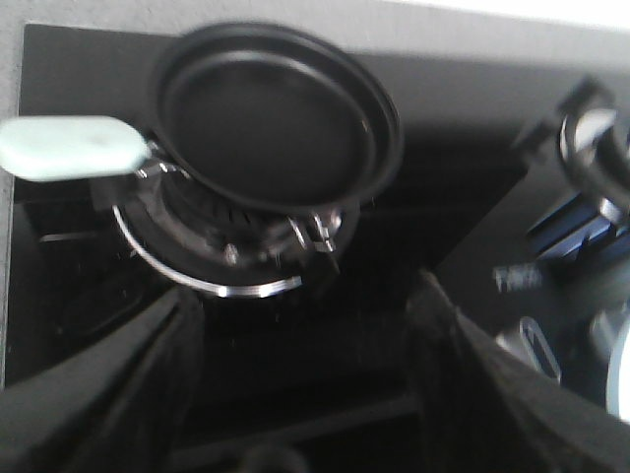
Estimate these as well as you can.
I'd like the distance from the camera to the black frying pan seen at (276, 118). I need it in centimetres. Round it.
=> About 34 cm
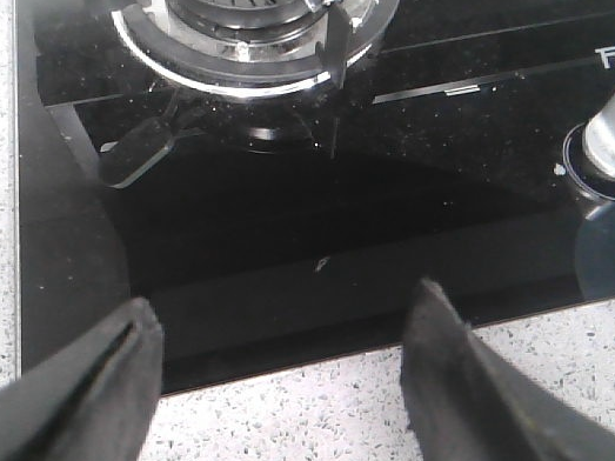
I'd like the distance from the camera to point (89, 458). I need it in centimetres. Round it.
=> About 8 cm
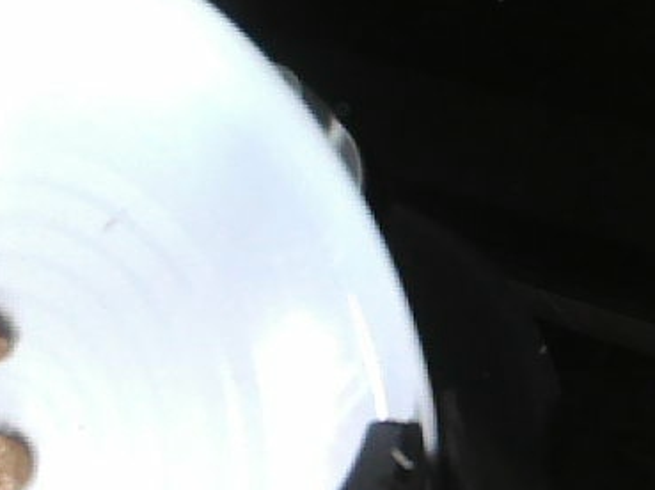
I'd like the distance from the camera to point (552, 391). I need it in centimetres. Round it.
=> About 20 cm
